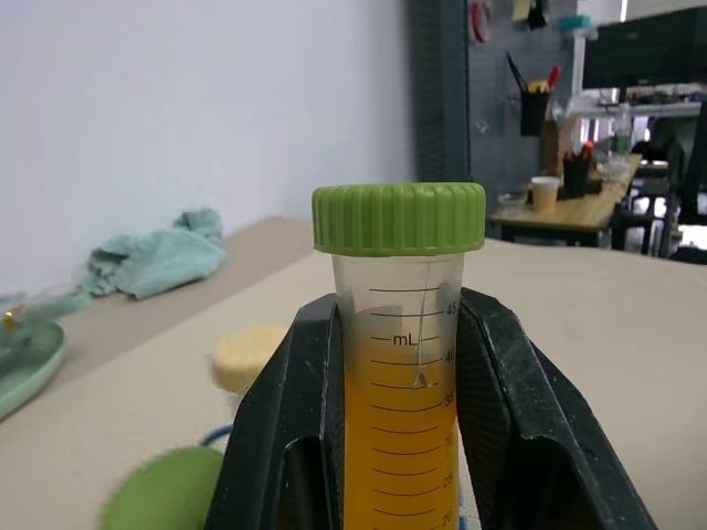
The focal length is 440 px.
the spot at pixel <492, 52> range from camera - 103 cm.
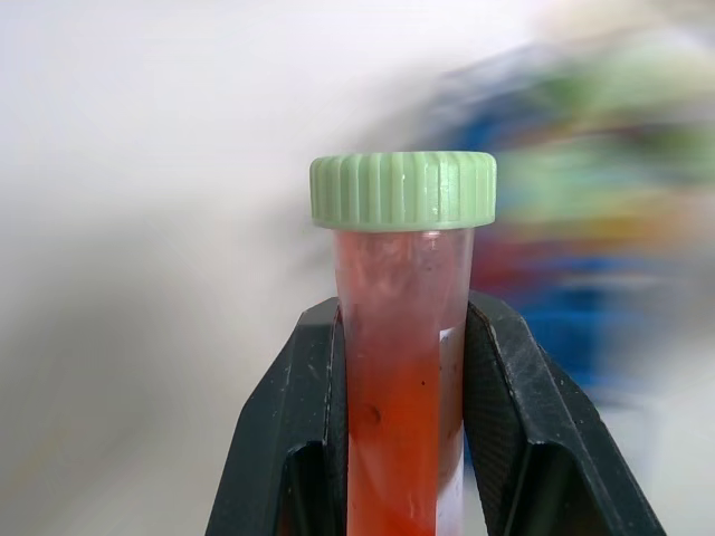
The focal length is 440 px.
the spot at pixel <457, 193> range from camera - 7 cm.
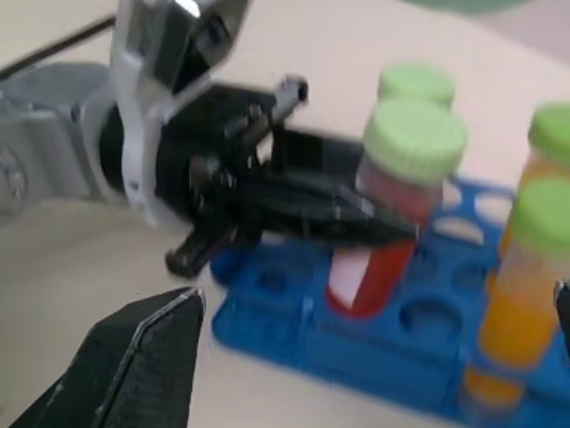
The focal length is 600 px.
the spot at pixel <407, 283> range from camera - 26 cm.
